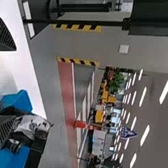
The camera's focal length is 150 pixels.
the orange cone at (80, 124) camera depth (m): 5.26
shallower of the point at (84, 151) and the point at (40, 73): point at (40, 73)
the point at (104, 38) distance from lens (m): 2.39
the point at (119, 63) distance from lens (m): 2.58
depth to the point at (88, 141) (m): 9.00
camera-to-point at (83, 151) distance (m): 8.14
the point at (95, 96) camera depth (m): 9.89
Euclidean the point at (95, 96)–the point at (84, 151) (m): 3.35
